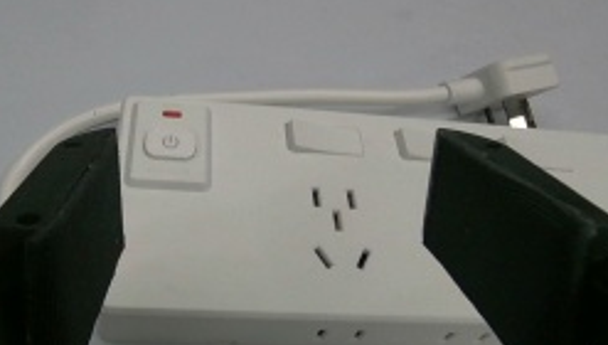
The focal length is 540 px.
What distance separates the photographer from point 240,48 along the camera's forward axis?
0.857 ft

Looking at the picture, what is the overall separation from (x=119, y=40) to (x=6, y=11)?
57mm

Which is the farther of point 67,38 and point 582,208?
point 67,38

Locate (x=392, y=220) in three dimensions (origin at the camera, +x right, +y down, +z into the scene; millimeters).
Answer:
(30, 17, 191)

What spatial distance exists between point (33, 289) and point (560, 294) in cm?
7.4

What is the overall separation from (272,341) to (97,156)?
108mm

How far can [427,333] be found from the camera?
0.181m

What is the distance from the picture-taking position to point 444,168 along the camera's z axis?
10.5 centimetres

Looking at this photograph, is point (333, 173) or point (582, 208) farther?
point (333, 173)

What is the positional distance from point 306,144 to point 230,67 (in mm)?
74

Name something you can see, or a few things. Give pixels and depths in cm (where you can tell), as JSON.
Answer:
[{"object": "strip", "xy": [358, 235], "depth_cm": 18.4}, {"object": "plug", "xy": [505, 77], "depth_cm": 23.9}, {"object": "cord", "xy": [257, 97]}]

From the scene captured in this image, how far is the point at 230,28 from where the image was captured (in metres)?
0.267

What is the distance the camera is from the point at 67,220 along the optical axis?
0.074m

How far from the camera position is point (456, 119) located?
26.4 cm

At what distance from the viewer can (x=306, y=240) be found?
17.8cm

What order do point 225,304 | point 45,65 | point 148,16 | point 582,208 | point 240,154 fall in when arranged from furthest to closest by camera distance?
point 148,16 > point 45,65 > point 240,154 > point 225,304 > point 582,208

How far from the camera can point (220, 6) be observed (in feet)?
0.905

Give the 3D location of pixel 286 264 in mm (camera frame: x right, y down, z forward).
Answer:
(-6, 29, 172)
